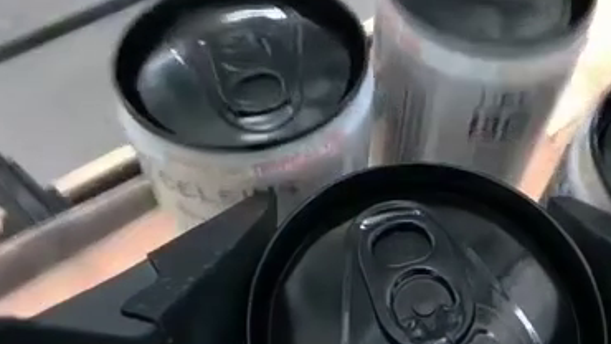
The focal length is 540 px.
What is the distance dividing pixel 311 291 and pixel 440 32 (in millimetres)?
70

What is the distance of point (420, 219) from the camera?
89 mm

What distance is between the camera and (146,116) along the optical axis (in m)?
0.111

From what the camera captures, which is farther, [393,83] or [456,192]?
[393,83]

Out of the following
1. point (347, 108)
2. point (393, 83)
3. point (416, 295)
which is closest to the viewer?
point (416, 295)

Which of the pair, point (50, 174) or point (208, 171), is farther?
point (50, 174)

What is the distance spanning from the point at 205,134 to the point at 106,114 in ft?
4.789

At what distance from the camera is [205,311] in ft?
0.244

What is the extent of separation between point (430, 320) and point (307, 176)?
4.3cm

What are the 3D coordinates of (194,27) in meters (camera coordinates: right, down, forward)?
(-0.025, -0.033, 0.124)

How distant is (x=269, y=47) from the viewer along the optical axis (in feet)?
0.390

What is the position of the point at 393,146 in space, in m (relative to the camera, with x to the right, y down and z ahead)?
(0.026, -0.007, 0.152)

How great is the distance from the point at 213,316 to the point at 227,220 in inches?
0.79

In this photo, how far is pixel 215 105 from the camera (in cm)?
11.2

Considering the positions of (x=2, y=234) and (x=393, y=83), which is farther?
(x=2, y=234)

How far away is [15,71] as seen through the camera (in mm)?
1585

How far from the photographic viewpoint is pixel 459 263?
85 mm

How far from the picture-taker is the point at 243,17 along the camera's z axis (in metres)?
0.124

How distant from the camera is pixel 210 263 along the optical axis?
0.251ft

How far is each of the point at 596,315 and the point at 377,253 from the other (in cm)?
3.5

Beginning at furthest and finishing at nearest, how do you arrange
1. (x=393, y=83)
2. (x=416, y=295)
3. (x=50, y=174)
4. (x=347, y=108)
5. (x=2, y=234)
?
(x=50, y=174) → (x=2, y=234) → (x=393, y=83) → (x=347, y=108) → (x=416, y=295)

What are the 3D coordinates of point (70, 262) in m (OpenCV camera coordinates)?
(-0.113, 0.043, 0.278)
